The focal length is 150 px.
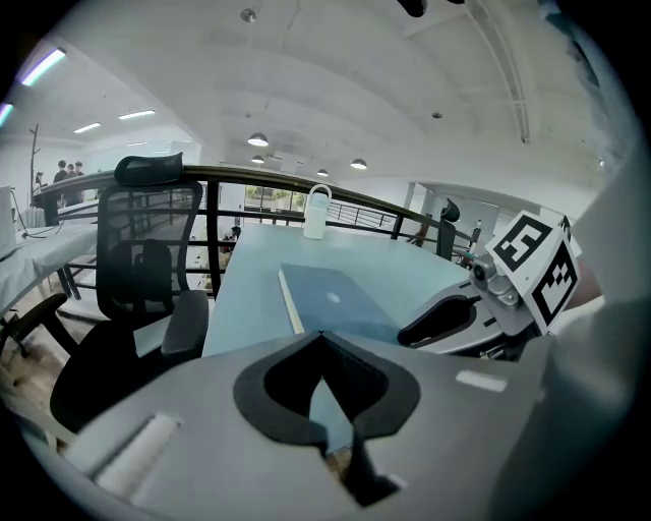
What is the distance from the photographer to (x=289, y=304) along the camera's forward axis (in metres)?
0.22

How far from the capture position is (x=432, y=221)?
1.44 meters

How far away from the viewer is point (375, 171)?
485.9 centimetres

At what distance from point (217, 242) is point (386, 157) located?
5.57 meters

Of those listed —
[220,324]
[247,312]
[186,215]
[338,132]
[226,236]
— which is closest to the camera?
[220,324]

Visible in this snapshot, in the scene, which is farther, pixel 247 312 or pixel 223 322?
pixel 247 312

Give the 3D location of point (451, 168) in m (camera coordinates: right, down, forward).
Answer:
(3.192, -2.209, 2.828)

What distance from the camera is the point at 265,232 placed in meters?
0.58

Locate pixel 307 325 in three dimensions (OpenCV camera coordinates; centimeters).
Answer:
(-1.9, 8.7, 18.7)

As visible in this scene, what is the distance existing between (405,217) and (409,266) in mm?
906

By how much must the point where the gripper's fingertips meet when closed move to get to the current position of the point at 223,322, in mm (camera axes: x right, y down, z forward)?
(-132, 28, 55)

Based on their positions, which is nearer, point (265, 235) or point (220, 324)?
point (220, 324)

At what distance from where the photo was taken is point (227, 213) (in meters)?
0.73

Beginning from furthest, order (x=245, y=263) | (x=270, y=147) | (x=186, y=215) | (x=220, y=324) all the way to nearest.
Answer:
(x=270, y=147), (x=186, y=215), (x=245, y=263), (x=220, y=324)

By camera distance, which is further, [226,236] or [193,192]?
[226,236]

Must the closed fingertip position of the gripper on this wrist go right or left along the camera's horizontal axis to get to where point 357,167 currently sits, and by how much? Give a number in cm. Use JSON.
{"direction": "right", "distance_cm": 107.0}

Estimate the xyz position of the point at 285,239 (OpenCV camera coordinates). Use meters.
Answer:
(-0.131, -0.063, 0.535)

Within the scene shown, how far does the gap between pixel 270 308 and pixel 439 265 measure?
85.5 cm

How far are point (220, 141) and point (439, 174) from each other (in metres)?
6.47

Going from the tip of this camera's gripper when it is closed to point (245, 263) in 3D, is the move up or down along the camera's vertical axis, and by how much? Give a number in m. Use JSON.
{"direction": "up", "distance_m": 0.041}

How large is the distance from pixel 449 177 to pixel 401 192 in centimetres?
148.6

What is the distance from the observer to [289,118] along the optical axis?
11.686ft

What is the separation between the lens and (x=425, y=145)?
3.21 metres

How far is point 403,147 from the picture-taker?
378.5 centimetres

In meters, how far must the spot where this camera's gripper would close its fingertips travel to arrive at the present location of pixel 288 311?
0.12

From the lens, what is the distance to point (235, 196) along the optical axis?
5806 mm

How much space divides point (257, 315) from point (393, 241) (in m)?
1.03
